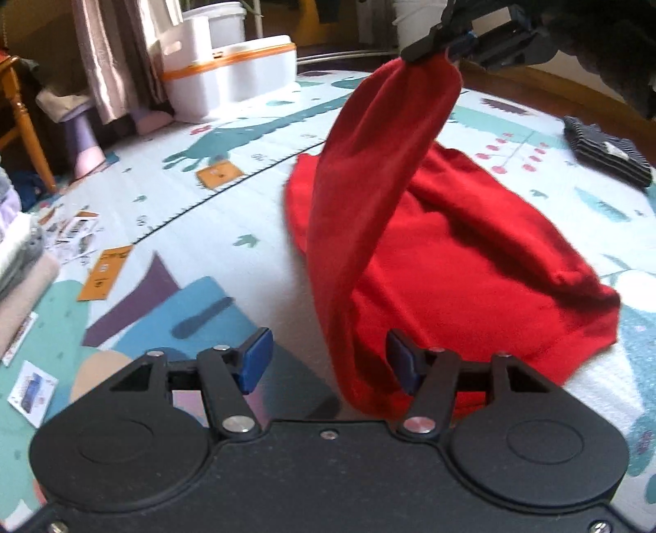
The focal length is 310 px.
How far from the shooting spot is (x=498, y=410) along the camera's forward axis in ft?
0.198

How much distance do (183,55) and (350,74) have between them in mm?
634

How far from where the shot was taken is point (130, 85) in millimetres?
613

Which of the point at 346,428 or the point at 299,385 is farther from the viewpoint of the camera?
the point at 299,385

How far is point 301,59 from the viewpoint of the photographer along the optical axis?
1188 mm

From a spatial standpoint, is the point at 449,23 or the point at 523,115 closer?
the point at 449,23

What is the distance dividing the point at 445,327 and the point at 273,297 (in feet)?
0.446

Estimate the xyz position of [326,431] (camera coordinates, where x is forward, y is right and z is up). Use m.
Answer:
(0.062, -0.001, -0.038)

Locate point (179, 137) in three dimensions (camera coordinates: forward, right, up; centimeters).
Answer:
(62.7, -36.3, 30.6)

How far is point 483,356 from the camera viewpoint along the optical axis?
0.179 metres

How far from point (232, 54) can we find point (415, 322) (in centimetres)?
80.3

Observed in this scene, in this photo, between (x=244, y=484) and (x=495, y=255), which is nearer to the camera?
(x=244, y=484)

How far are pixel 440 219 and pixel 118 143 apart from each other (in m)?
0.965

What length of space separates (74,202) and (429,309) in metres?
0.681

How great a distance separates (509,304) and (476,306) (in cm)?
2.9

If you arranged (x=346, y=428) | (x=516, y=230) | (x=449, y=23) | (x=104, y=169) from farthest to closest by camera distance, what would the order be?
(x=104, y=169) > (x=516, y=230) > (x=449, y=23) > (x=346, y=428)

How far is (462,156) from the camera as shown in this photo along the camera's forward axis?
0.356 m

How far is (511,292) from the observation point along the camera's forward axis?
213 millimetres

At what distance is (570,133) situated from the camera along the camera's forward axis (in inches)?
18.08

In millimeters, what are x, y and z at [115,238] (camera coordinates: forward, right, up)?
(339, -290, 35)

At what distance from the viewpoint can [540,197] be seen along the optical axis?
32.6cm

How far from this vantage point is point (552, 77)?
91.9cm

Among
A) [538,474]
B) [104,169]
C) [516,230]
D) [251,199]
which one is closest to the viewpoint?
[538,474]
